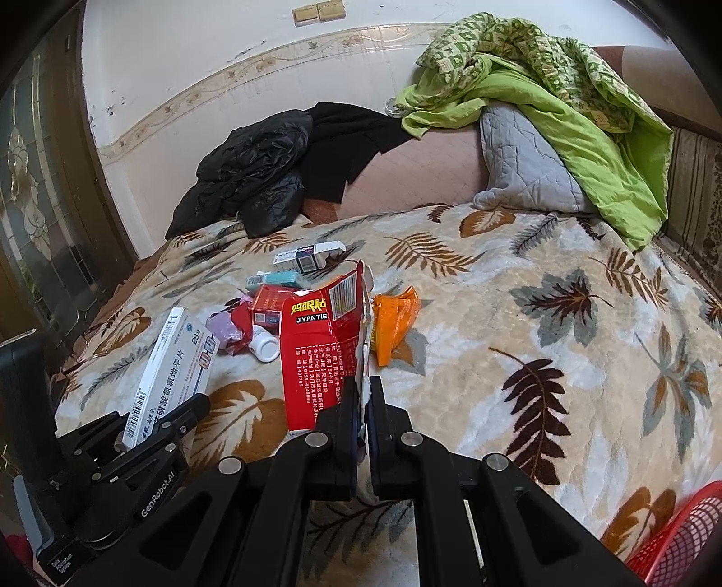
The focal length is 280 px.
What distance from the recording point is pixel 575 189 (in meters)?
0.404

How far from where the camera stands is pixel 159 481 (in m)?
0.090

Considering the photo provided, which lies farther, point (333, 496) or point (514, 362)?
point (514, 362)

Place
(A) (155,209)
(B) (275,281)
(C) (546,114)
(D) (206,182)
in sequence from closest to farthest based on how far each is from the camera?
(B) (275,281)
(C) (546,114)
(D) (206,182)
(A) (155,209)

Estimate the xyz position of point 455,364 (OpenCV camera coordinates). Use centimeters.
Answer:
(9.1, 4.8, 24.1)

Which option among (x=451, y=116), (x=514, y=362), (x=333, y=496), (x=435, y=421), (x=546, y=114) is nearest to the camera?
(x=333, y=496)

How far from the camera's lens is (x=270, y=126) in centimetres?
58.3

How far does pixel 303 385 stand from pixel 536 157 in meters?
0.624

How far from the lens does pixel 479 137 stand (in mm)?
563

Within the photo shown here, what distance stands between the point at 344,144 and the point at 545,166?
1.587ft

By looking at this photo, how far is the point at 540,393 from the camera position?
0.612ft

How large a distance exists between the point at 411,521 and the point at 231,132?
104.4cm

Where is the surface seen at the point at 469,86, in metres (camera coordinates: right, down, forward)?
(0.293, -0.581, 0.493)

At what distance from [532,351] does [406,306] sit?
0.439 feet

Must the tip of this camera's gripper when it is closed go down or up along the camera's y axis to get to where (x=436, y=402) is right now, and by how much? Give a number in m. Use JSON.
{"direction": "down", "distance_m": 0.037}

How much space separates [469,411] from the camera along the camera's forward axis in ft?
0.643

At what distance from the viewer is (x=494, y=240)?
15.92 inches

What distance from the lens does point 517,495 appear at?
0.050 m

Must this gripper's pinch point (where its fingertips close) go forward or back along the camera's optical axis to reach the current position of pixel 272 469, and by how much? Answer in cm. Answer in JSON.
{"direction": "back", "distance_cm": 6.5}

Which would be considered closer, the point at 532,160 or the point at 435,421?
the point at 435,421

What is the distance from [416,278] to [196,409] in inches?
11.51

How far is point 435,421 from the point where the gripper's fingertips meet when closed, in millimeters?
102

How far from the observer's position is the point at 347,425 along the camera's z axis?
0.086 meters

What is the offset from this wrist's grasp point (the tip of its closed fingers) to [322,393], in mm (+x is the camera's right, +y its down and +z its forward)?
(-18, 5, 7)

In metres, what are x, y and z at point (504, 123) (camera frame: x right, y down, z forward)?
(0.349, -0.443, 0.469)

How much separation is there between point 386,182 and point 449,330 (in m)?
0.477

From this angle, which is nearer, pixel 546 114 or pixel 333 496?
pixel 333 496
